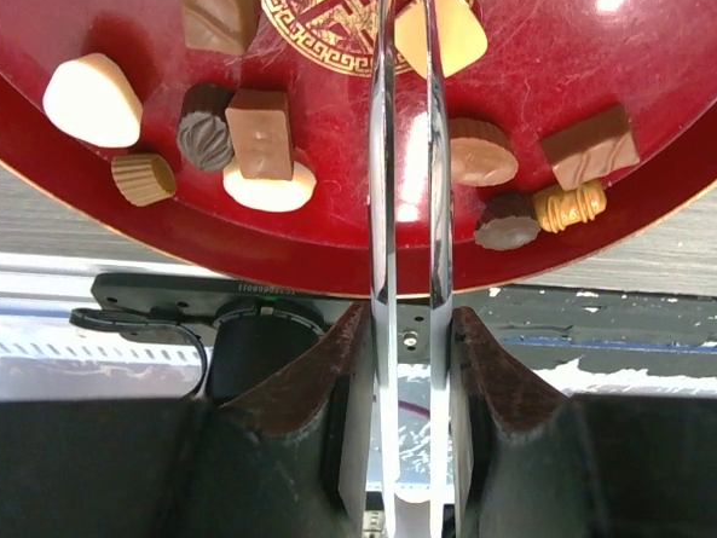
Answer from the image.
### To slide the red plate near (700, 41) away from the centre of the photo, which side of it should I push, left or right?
Left

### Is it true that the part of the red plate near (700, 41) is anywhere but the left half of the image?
Yes

